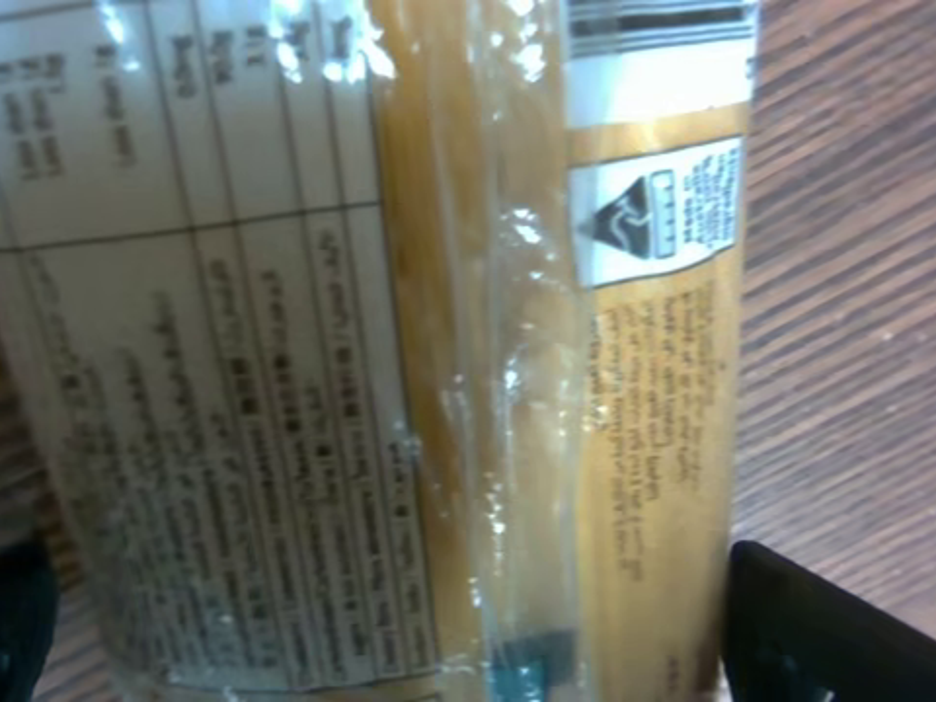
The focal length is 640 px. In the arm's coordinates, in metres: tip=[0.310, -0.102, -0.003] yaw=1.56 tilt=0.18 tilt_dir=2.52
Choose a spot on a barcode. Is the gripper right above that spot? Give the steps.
Barcode: at (609, 32)
Spot straight below the gripper: (368, 575)
Offset right in the picture: about 0.019 m
Offset up in the picture: about 0.071 m
Picture right, in the arm's axes = (cos(yaw), sin(yaw)) = (cos(1.56), sin(1.56)) = (0.011, 1.000)
Picture up, in the arm's axes = (-sin(yaw), cos(yaw)) = (-1.000, 0.011)
Move = offset right * picture right + offset up * picture up = 0.019 * (0.011, 1.000) + 0.071 * (-1.000, 0.011) = (-0.071, 0.020) m
New position = tip + move = (0.310, -0.102) + (-0.071, 0.020) = (0.239, -0.082) m
Distance to move = sqrt((-0.071)^2 + 0.020^2) = 0.074 m
Lined up (within 0.02 m)? 0.074 >= 0.02, so no
